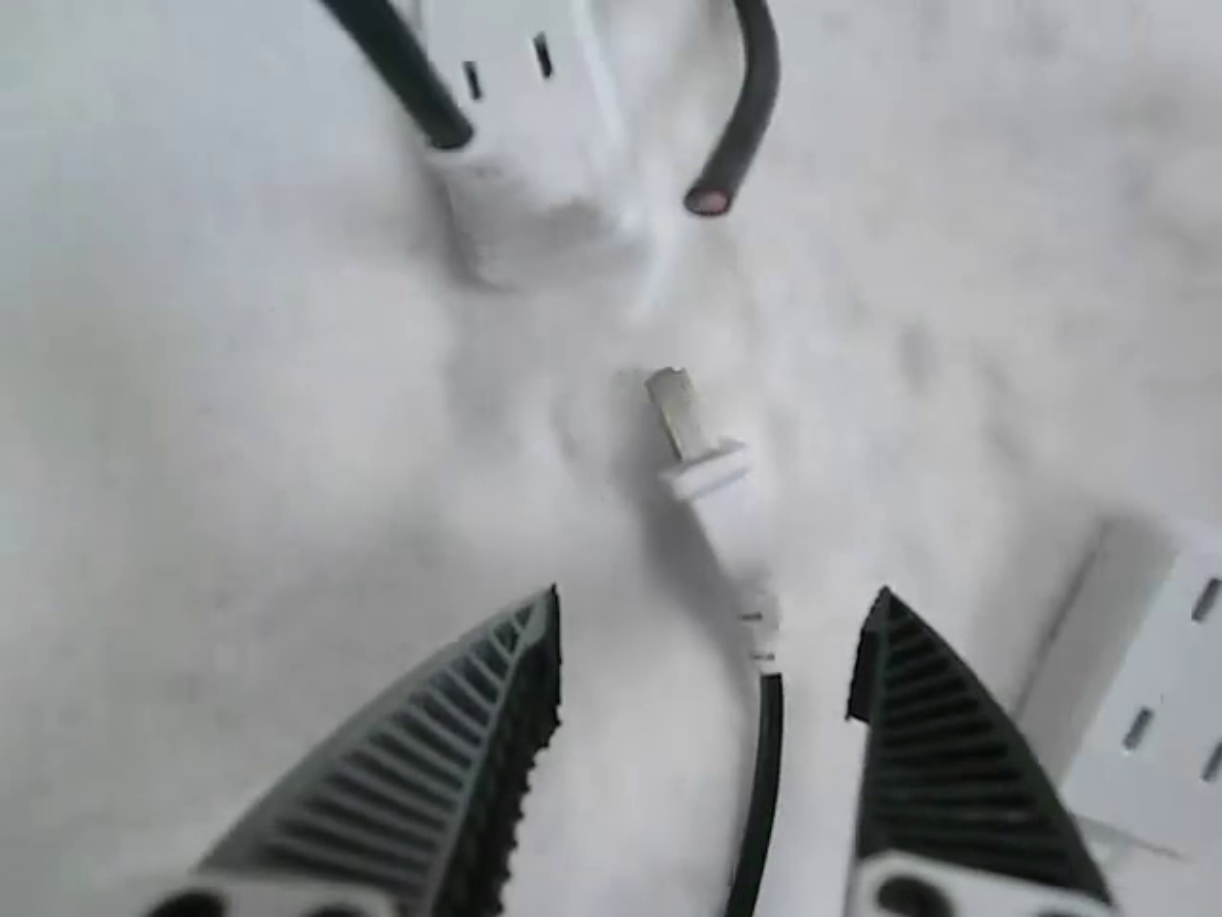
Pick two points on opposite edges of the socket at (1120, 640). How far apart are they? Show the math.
True size ≈ 5.5 cm
Edges: (1120, 520), (1120, 831)
Apparent size = 831 - 520 = 311 px
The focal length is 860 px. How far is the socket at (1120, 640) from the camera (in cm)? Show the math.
Depth = focal length × true size / apparent size = 860 × 5.5 / 311 = 15.2 cm
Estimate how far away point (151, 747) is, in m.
0.18
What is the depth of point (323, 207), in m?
0.17
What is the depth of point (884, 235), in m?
0.15
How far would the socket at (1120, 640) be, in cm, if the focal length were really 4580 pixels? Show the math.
Depth = focal length × true size / apparent size = 4580 × 5.5 / 311 = 81.0 cm
